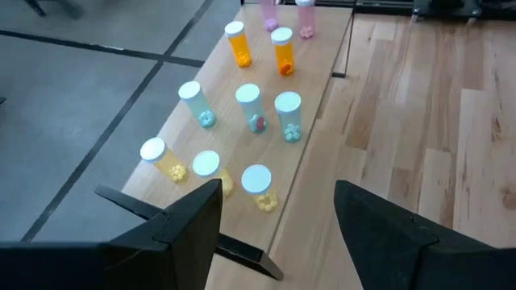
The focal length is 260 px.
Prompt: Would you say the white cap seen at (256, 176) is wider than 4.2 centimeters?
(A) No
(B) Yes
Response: A

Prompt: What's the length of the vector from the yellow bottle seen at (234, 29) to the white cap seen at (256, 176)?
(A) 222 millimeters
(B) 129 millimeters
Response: A

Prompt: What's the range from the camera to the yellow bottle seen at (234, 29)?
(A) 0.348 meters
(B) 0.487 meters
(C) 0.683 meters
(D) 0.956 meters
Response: A

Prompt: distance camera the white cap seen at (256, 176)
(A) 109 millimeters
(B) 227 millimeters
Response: B

